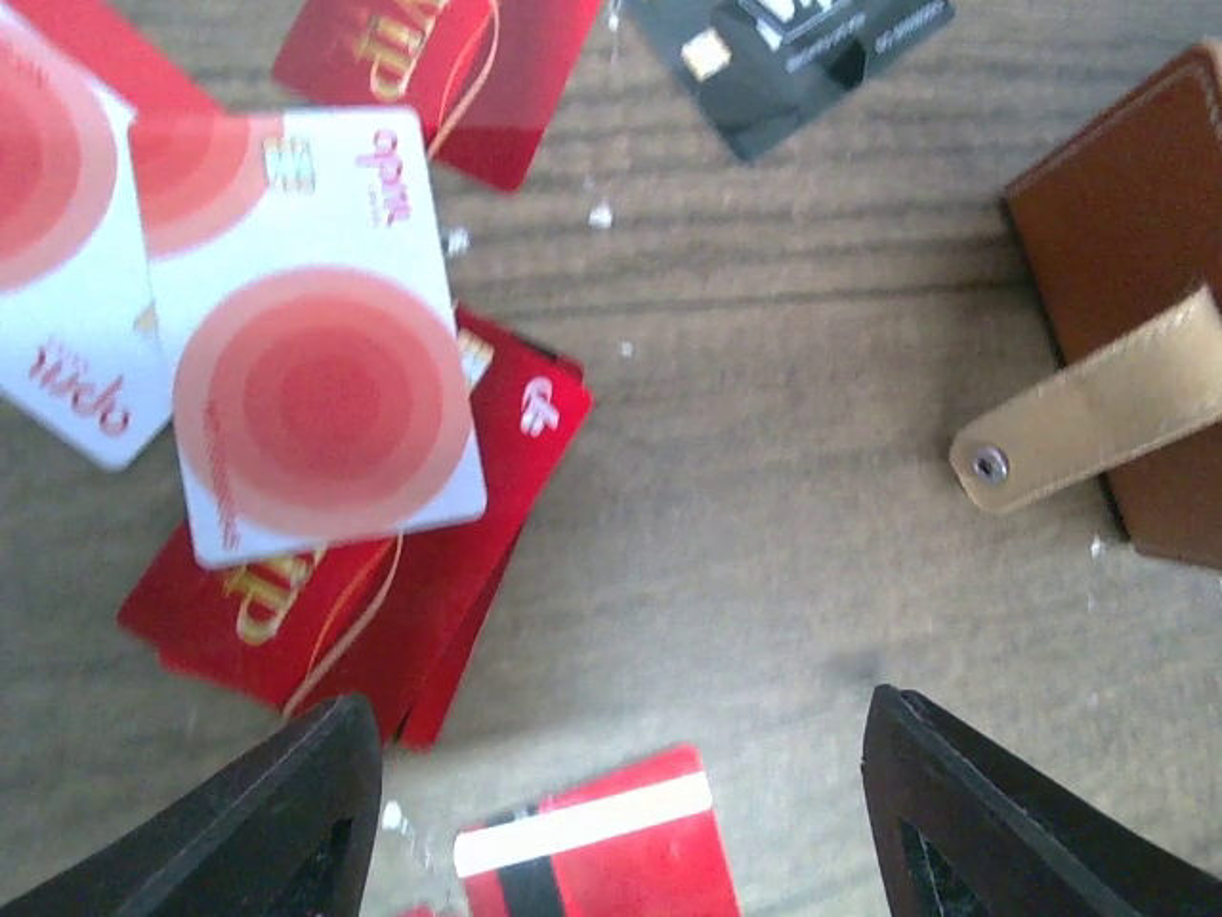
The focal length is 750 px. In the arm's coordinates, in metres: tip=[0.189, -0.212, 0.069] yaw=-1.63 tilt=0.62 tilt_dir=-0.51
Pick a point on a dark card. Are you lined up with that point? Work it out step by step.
Dark card: at (766, 65)
Spot straight below the gripper: (534, 666)
Offset right in the picture ≈ 0.056 m
Offset up in the picture ≈ 0.142 m
Picture right, in the arm's axes = (cos(yaw), sin(yaw)) = (cos(-1.63), sin(-1.63)) = (-0.059, -0.998)
Picture up, in the arm's axes = (-sin(yaw), cos(yaw)) = (0.998, -0.059)
Move = offset right × picture right + offset up × picture up = 0.056 × (-0.059, -0.998) + 0.142 × (0.998, -0.059) = (0.138, -0.064) m
New position = tip + move = (0.189, -0.212) + (0.138, -0.064) = (0.327, -0.276) m
Distance to move = √(0.138² + (-0.064)²) = 0.152 m
Lined up (within 0.02 m)? 0.152 ≥ 0.02, so no
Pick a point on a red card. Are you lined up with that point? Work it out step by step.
Red card: at (621, 845)
Spot straight below the gripper: (534, 666)
Offset right in the picture ≈ 0.018 m
Offset up in the picture ≈ -0.038 m
Picture right, in the arm's axes = (cos(yaw), sin(yaw)) = (cos(-1.63), sin(-1.63)) = (-0.059, -0.998)
Picture up, in the arm's axes = (-sin(yaw), cos(yaw)) = (0.998, -0.059)
Move = offset right × picture right + offset up × picture up = 0.018 × (-0.059, -0.998) + (-0.038) × (0.998, -0.059) = (-0.039, -0.016) m
New position = tip + move = (0.189, -0.212) + (-0.039, -0.016) = (0.150, -0.228) m
Distance to move = √((-0.039)² + (-0.016)²) = 0.042 m
Lined up (within 0.02 m)? 0.042 ≥ 0.02, so no
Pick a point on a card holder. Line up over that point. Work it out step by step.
Card holder: at (1117, 214)
Spot straight below the gripper: (534, 666)
Offset right in the picture ≈ 0.123 m
Offset up in the picture ≈ 0.096 m
Picture right, in the arm's axes = (cos(yaw), sin(yaw)) = (cos(-1.63), sin(-1.63)) = (-0.059, -0.998)
Picture up, in the arm's axes = (-sin(yaw), cos(yaw)) = (0.998, -0.059)
Move = offset right × picture right + offset up × picture up = 0.123 × (-0.059, -0.998) + 0.096 × (0.998, -0.059) = (0.089, -0.128) m
New position = tip + move = (0.189, -0.212) + (0.089, -0.128) = (0.278, -0.340) m
Distance to move = √(0.089² + (-0.128)²) = 0.156 m
Lined up before moving (within 0.02 m)? 0.156 ≥ 0.02, so no
